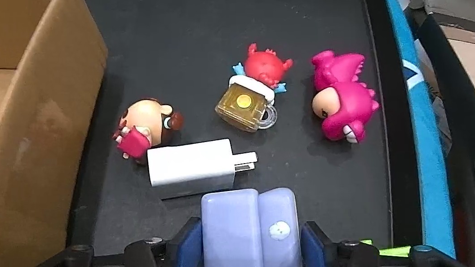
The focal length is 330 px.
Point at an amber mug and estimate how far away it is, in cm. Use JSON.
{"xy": [248, 101], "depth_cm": 21.4}
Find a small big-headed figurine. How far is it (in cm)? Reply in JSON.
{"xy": [147, 124], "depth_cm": 19.0}
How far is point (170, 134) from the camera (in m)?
0.21
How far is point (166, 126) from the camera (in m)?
0.20
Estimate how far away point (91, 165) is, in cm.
20.8
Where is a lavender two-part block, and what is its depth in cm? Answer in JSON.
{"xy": [230, 236], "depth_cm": 13.1}
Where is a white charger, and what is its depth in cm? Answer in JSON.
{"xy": [190, 169], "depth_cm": 17.9}
